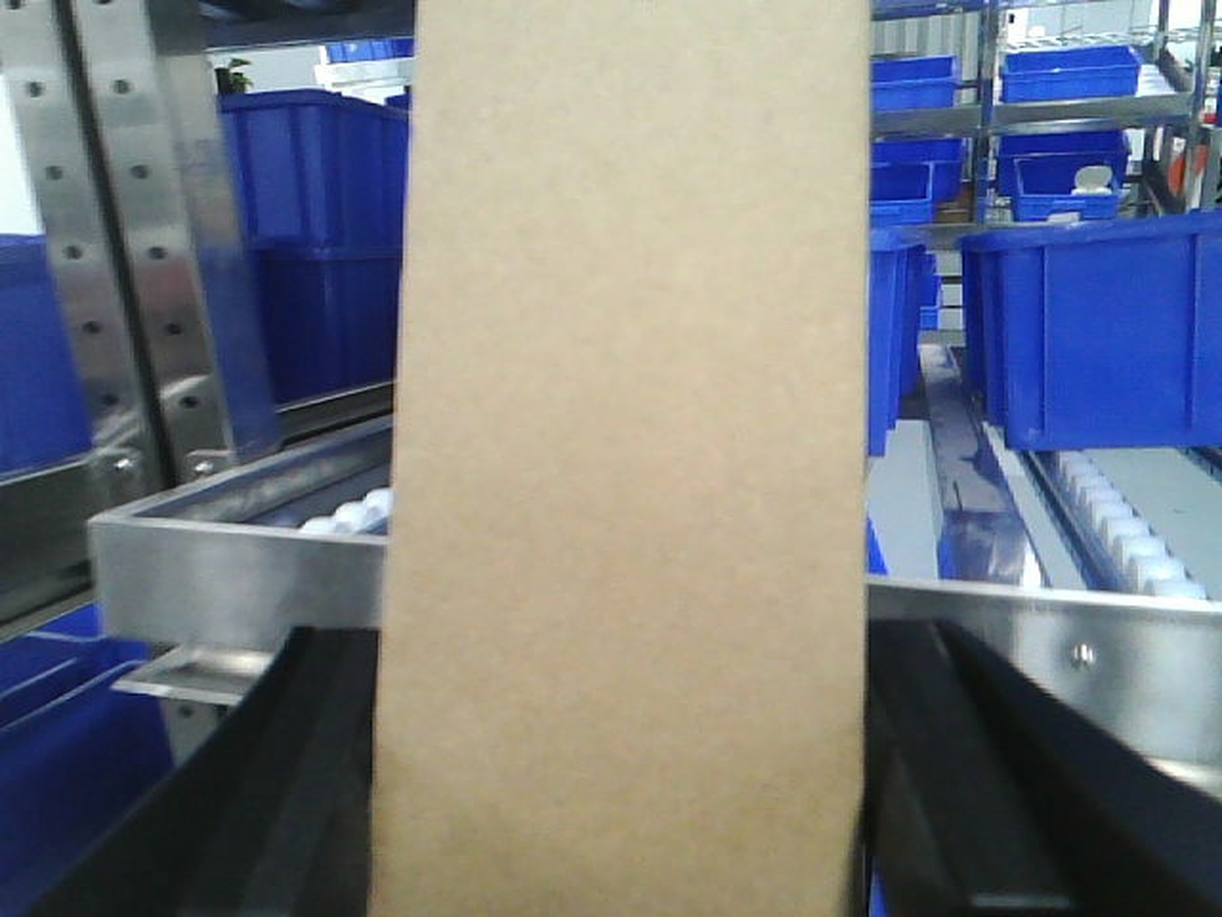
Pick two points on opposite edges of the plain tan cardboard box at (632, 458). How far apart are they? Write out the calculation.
Physical size ≈ 4.7 cm
Edges: (396, 456), (863, 460)
Size in pixels = √((863 - 396)² + (460 - 456)²) = 467 px
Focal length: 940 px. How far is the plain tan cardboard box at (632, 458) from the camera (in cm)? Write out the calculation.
Depth = focal length × physical size / size in pixels = 940 × 4.7 / 467 = 9.5 cm
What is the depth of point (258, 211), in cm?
95.3
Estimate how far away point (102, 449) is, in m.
0.65
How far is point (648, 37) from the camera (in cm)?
9.4
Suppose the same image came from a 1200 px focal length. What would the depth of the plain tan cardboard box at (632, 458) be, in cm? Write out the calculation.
Depth = focal length × physical size / size in pixels = 1200 × 4.7 / 467 = 12.1 cm
